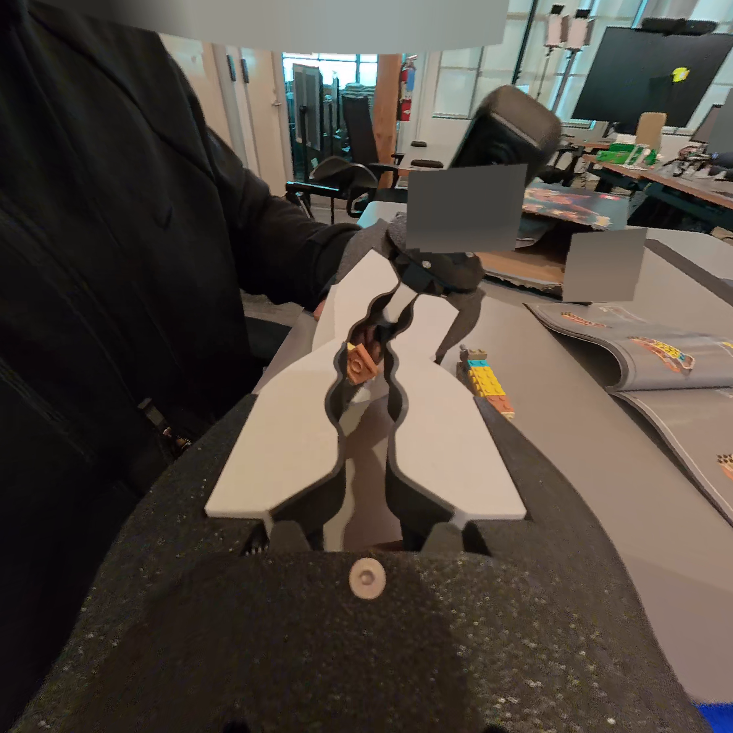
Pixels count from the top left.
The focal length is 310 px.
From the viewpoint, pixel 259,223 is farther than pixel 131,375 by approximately 6.5 inches.
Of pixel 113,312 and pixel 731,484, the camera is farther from pixel 731,484.
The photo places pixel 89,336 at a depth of 6.1 inches.
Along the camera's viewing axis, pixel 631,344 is 11.0 inches out.
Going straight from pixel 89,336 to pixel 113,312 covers 0.8 inches.
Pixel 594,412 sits 10.4 inches from the camera.
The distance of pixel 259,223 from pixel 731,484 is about 18.3 inches.
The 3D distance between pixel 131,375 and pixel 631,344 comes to 15.5 inches.
